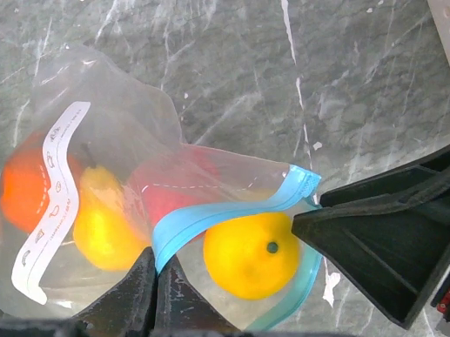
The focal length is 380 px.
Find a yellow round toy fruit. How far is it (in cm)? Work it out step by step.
Pixel: (251, 243)
Opposite edges: (207, 268), (299, 245)
Size in pixels = sqrt((299 - 207)^2 + (268 - 245)^2) = 95 px
True size: about 5.8 cm
Depth = focal length * true size / size in pixels = 380 * 5.8 / 95 = 23.2 cm
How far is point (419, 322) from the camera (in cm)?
34.8
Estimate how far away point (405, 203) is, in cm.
16.1
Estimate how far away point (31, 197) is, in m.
0.299
